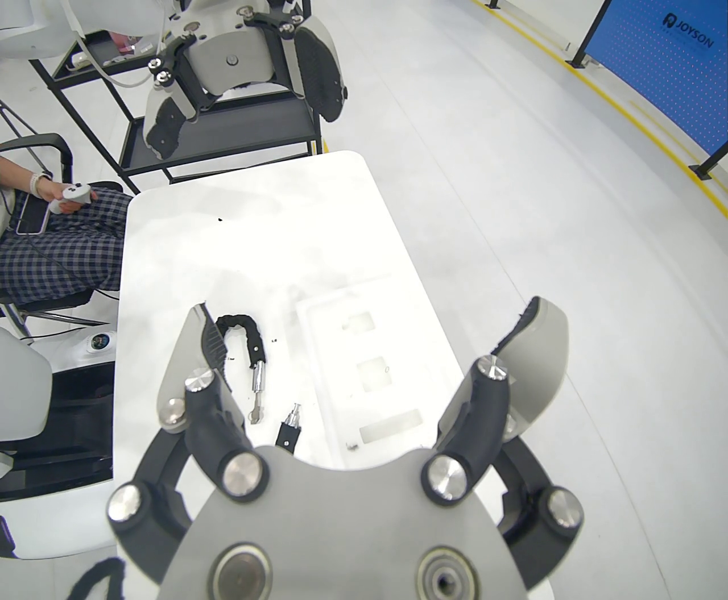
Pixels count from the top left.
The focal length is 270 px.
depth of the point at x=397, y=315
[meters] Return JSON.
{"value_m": 0.492}
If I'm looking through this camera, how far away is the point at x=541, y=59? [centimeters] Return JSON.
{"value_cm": 217.4}
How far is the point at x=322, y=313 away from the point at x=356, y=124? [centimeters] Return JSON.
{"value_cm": 165.7}
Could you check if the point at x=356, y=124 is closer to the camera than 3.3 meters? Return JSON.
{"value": true}
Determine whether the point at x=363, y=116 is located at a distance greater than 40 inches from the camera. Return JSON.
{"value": true}
